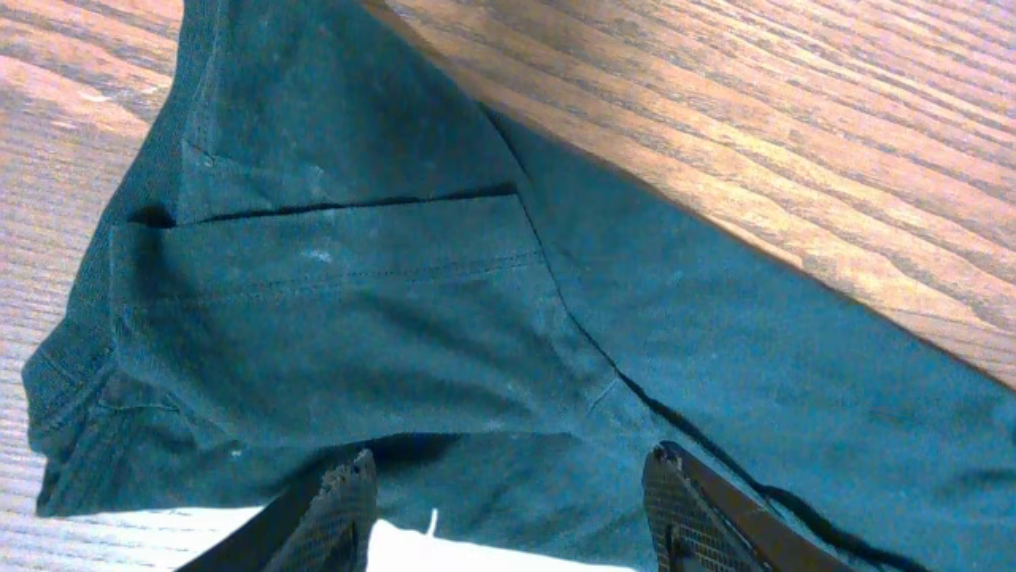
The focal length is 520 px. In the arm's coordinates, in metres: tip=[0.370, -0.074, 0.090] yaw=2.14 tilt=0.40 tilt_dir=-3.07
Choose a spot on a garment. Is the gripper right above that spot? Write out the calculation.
Garment: pixel (378, 278)
Spot straight below the gripper: (456, 353)
Gap right in the image ~ -0.028 m
Gap up in the image ~ 0.027 m
Image right, in the arm's axes = (cos(yaw), sin(yaw)) = (cos(2.14), sin(2.14)) = (-0.539, 0.842)
Image up, in the arm's axes = (-sin(yaw), cos(yaw)) = (-0.842, -0.539)
Move = gap right * image right + gap up * image up = -0.028 * (-0.539, 0.842) + 0.027 * (-0.842, -0.539) = (-0.008, -0.038) m
New position = tip + move = (0.370, -0.074) + (-0.008, -0.038) = (0.362, -0.112) m
Length of the move = sqrt((-0.008)**2 + (-0.038)**2) = 0.039 m
Lined up (within 0.02 m)? 0.039 >= 0.02, so no
